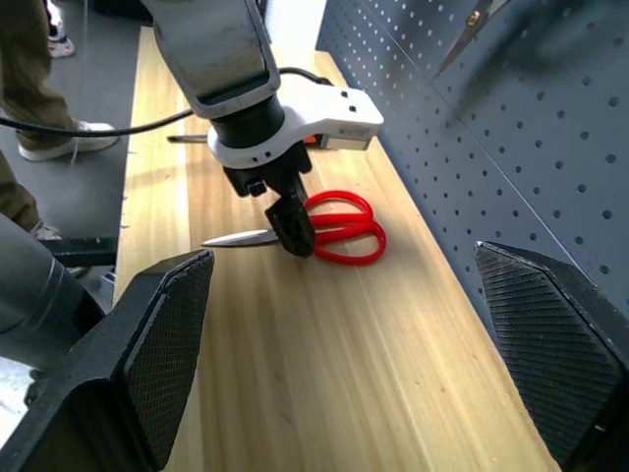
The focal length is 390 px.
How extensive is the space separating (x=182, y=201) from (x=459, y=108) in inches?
10.59

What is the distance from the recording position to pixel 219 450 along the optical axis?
22.2cm

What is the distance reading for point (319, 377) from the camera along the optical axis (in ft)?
0.882

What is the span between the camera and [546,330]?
7.4 cm

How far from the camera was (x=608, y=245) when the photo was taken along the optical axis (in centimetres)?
24.5

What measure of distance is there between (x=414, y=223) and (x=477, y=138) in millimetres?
106

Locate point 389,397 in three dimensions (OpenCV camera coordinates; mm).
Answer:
(55, 115, 272)

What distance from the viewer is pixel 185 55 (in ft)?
0.629

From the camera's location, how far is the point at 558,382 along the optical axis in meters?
0.071

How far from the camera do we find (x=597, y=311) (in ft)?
0.218

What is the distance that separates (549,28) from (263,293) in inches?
11.07

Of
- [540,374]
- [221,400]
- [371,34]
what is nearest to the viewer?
[540,374]

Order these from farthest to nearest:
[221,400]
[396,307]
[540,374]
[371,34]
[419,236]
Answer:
[371,34] > [419,236] > [396,307] > [221,400] > [540,374]

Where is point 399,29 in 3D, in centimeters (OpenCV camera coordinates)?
(10.3, -24.1, 45.4)

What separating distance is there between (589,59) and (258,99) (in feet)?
0.697

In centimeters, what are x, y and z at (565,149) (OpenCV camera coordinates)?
(17.5, -5.8, 26.7)

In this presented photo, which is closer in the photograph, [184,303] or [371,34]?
[184,303]

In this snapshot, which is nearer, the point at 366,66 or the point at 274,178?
the point at 274,178

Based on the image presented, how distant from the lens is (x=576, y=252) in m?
0.266

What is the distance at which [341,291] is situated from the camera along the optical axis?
12.78 inches

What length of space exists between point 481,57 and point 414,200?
0.518 feet

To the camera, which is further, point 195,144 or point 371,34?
point 371,34

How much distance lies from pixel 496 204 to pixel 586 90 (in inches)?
4.13
